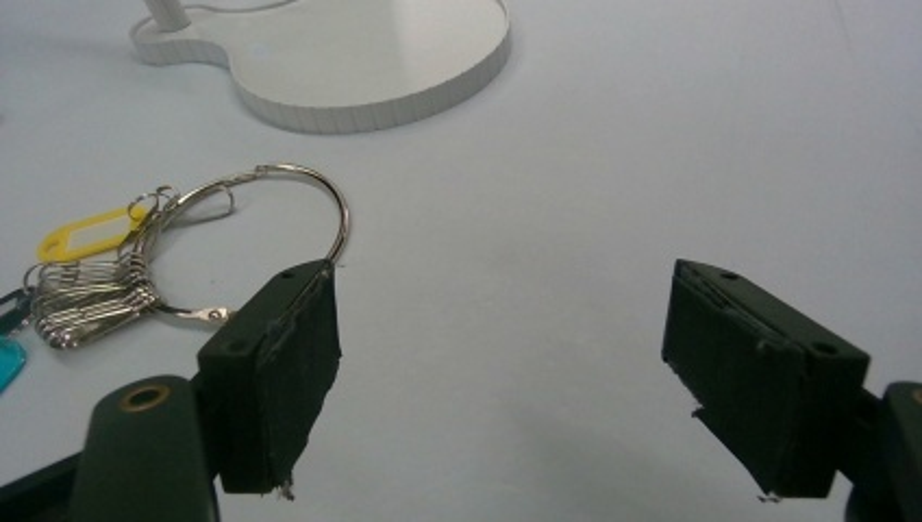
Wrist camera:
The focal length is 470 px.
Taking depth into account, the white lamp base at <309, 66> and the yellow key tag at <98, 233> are 0.136 m apart.
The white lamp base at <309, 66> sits 0.266 m from the camera.
